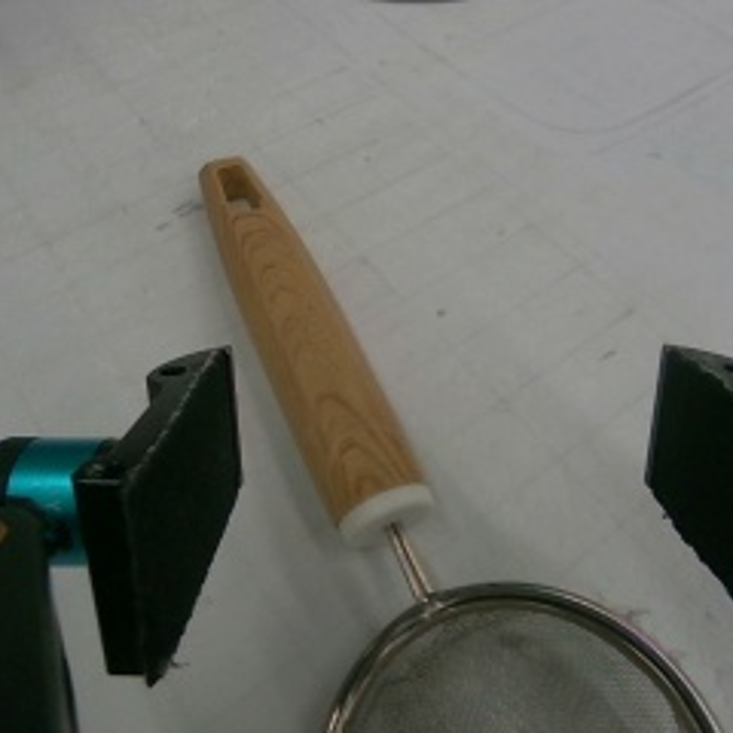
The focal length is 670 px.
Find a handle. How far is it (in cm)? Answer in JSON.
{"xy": [300, 322], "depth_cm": 15.0}
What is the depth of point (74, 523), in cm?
7.0
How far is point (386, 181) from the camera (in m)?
0.207
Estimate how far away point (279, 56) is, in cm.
24.4
